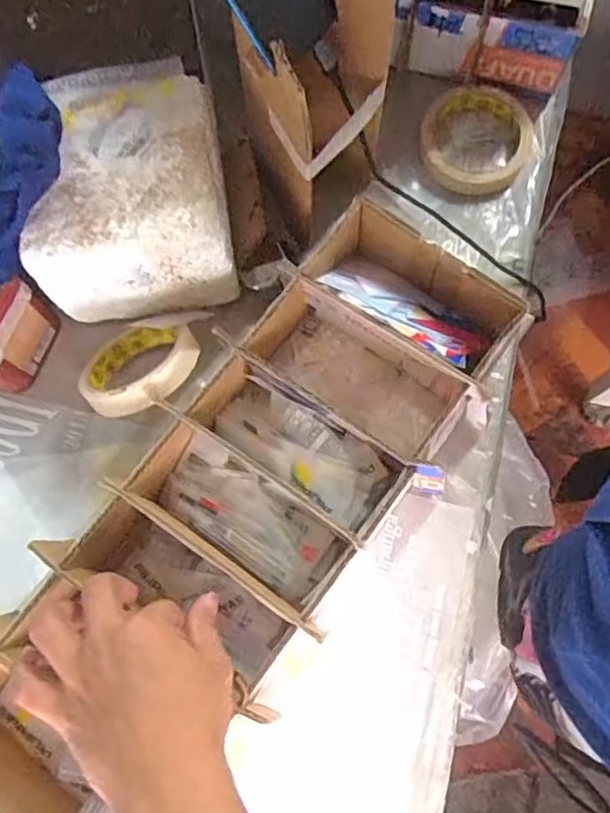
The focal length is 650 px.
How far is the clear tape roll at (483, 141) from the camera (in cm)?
55.9
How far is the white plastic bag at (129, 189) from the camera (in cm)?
50.6
